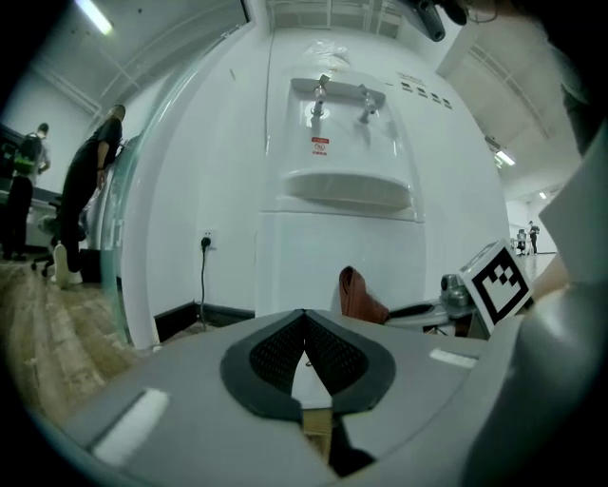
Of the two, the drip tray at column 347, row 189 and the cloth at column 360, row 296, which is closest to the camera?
The cloth is closer to the camera.
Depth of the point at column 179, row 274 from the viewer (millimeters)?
Maybe 450mm.
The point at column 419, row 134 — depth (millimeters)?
Estimated at 525mm.
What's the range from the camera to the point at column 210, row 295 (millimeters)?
The camera is 521mm from the point at column 210, row 295.
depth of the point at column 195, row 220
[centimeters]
About 52.1cm.
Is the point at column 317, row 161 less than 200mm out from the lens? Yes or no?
no
